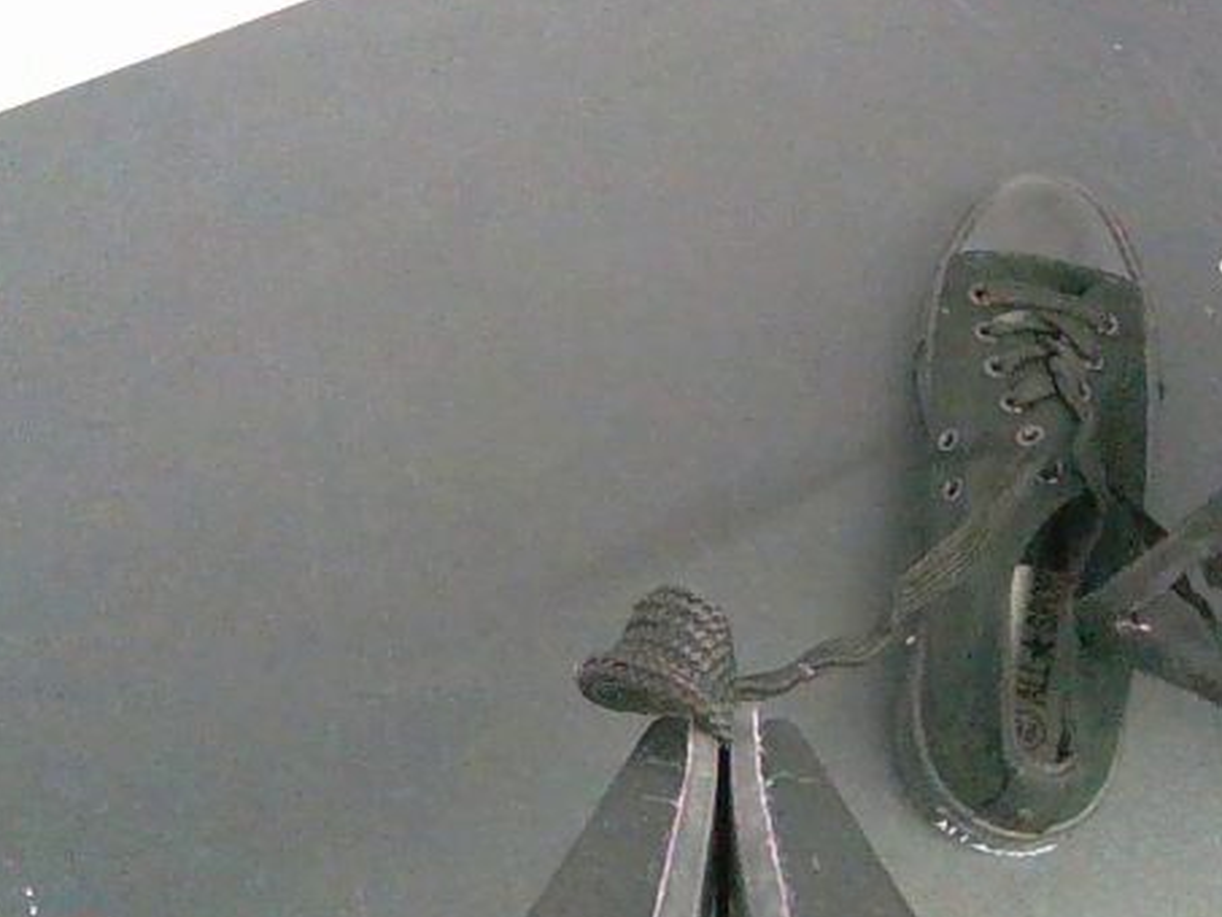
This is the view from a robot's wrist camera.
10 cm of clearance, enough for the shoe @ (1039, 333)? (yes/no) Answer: yes
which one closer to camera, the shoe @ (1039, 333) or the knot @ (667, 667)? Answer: knot
